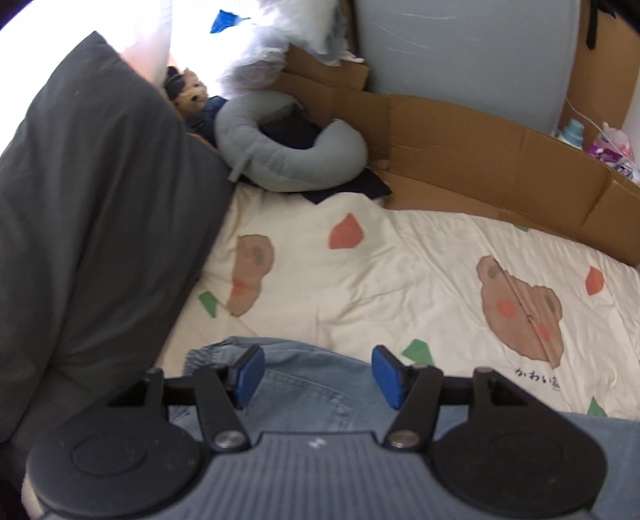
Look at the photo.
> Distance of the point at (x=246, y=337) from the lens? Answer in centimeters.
Approx. 43.2 cm
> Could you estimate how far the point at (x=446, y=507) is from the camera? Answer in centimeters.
Approx. 3.7 cm
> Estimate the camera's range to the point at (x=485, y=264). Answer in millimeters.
Approx. 488 mm
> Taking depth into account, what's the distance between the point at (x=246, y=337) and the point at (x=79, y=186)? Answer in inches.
Approx. 13.2 in
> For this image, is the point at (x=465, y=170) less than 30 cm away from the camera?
No
